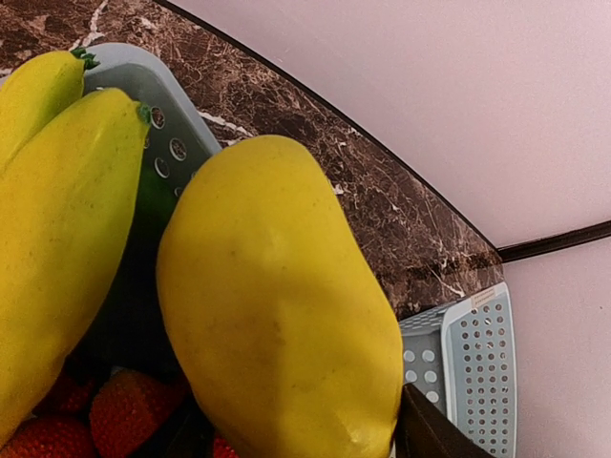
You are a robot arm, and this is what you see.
Need the closer of the point at (392, 21) and the point at (284, 197) to the camera.
The point at (284, 197).
Need the closer of the point at (562, 284) and the point at (387, 90) to the camera.
The point at (387, 90).
Need the closer of the point at (431, 280) and the point at (525, 79) to the camera.
The point at (525, 79).
How much distance separates the camera from the point at (394, 77), in cm?
29.5 cm.
